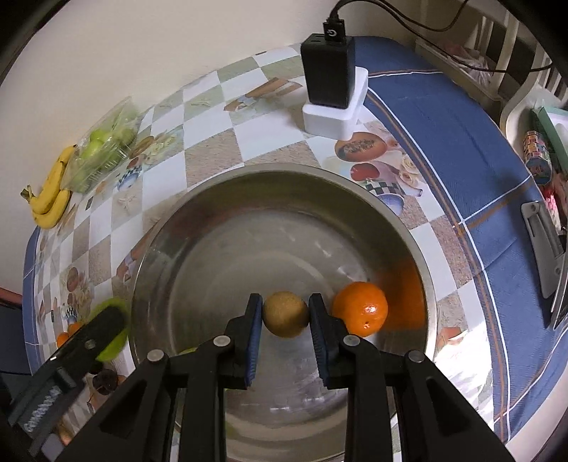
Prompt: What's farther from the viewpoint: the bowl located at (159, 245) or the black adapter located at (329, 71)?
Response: The bowl.

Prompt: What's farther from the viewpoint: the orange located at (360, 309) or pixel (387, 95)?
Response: Pixel (387, 95).

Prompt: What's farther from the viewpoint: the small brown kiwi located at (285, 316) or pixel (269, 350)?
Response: Pixel (269, 350).

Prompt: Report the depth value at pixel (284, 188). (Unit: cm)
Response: 16.2 cm.

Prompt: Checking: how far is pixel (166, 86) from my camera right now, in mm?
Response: 274 mm.

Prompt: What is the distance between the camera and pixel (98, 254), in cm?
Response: 21.5 cm.

